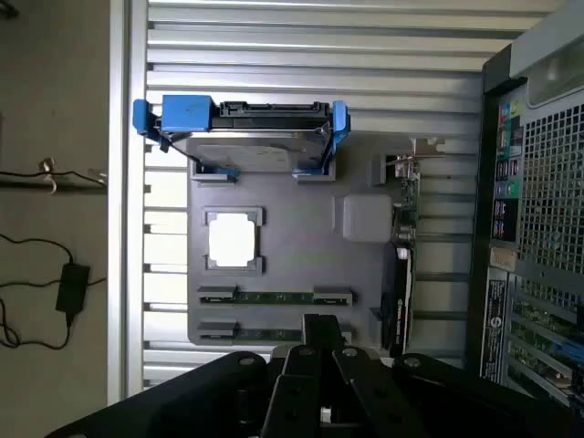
Depth reading at the ram at 270,335? Answer in inches. Just the number.
14
Camera-to-point 358,191 range? Answer in inches. Just the number.
14
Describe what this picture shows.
A gripper hangs over a grey plate holding computer parts on a ribbed metal table, with an open computer case on the right and cables on the left.
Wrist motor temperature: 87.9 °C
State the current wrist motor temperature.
The wrist motor temperature is 87.9 °C.
How far from the computer case at 537,227 is the fixture at 292,210? Answer in inches. Just the number.
8
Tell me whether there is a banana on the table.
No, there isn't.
Which is nearest the camera out of the computer case at 537,227 and the fixture at 292,210?
computer case
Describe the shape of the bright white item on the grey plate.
It is roughly square.
